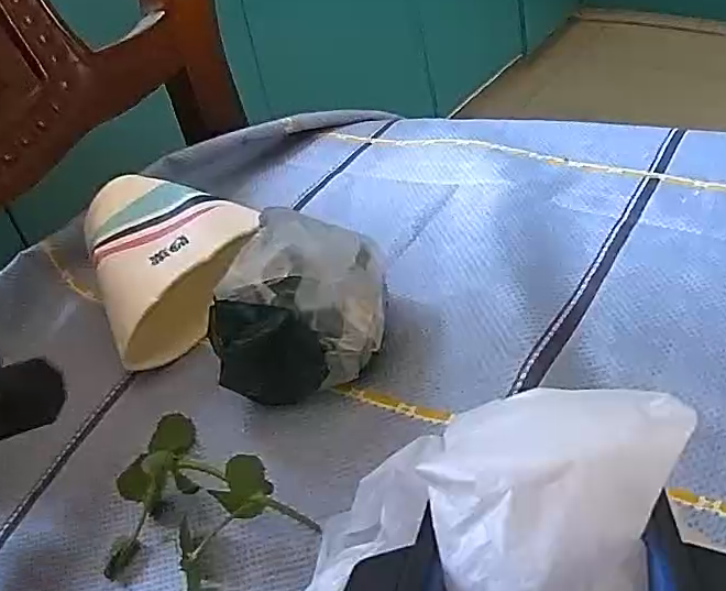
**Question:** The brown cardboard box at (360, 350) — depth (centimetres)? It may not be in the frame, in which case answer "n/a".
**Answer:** n/a

**Question:** Distance of pixel (481, 46) from the lens (centimetres)?
**Answer:** 127.2

**Question:** Looking at this photo, what's the depth of pixel (183, 272) (centimetres)?
**Answer:** 26.7

**Question:** Locate a crumpled white plastic bag with one point. It may not be in the frame, in which case answer "n/a".
**Answer:** (550, 539)

